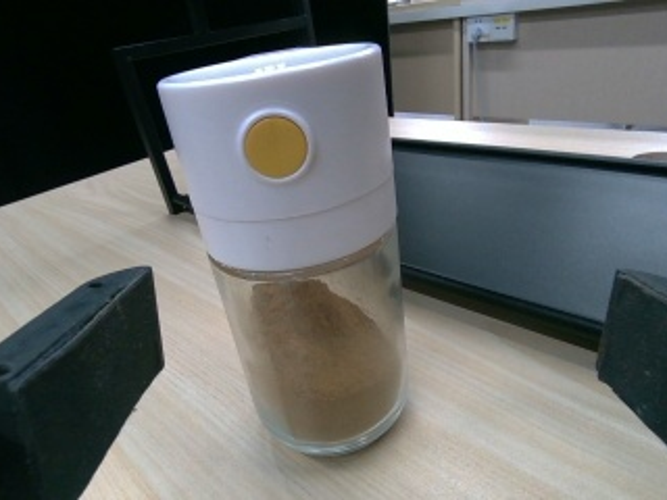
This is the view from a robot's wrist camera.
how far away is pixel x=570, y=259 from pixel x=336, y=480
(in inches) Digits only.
6.7

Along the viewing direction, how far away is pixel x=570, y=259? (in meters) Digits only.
0.242

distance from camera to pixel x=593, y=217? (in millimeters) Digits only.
277

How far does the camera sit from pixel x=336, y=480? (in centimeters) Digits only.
15.4

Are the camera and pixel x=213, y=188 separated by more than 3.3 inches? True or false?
True

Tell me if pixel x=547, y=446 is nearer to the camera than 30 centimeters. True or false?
True

